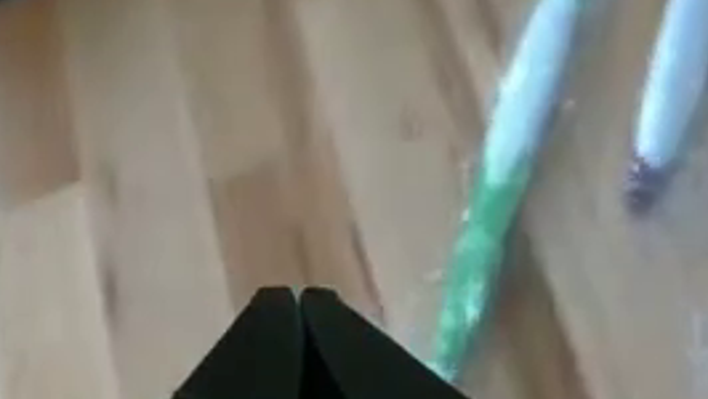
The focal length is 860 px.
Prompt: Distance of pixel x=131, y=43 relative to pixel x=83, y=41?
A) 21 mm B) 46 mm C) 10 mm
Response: A

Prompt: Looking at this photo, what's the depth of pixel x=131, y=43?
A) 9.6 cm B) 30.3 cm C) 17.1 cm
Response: B

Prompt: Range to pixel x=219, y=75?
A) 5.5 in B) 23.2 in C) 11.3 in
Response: C

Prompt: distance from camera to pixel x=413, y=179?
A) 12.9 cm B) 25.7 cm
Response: B

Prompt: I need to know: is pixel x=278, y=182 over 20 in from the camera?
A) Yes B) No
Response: B

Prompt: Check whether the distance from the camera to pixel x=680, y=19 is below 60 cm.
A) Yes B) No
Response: A

